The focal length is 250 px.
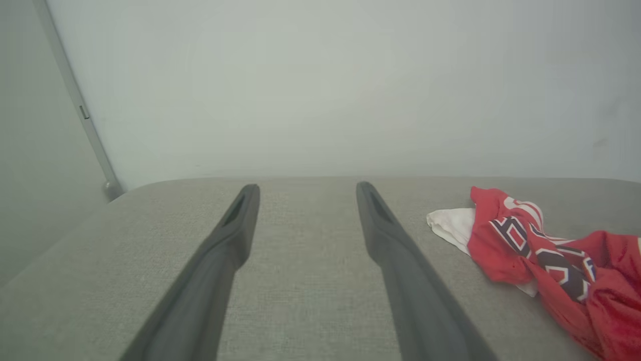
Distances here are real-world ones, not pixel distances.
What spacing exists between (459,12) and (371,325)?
0.64m

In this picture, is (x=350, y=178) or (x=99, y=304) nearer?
(x=99, y=304)

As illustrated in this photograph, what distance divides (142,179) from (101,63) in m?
0.34

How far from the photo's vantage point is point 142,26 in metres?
0.56

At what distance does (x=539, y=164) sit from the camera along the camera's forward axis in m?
0.67

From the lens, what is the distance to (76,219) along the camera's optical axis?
2.056 ft

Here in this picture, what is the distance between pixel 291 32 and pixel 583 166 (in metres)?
0.89

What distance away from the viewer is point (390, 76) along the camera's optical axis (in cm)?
58.7

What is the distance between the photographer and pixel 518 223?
0.25 metres

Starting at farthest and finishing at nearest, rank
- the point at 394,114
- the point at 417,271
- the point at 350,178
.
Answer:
the point at 394,114 > the point at 350,178 > the point at 417,271

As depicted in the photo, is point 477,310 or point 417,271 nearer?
point 417,271

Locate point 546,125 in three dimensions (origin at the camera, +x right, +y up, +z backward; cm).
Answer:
(60.4, 12.5, -62.1)

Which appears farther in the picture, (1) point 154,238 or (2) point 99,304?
(1) point 154,238

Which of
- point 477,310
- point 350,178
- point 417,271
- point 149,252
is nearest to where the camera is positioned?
point 417,271

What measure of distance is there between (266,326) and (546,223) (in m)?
0.39

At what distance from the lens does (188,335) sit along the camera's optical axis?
0.05 metres

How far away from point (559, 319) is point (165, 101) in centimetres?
81.5

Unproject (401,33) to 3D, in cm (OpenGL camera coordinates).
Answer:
(18.8, 31.4, -54.6)

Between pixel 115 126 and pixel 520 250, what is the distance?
91.4 cm

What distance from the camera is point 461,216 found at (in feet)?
1.14

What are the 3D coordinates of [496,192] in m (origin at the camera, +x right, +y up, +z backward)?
(0.258, -0.028, -0.349)

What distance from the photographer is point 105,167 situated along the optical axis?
2.334 ft

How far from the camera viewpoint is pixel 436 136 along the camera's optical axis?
2.120ft
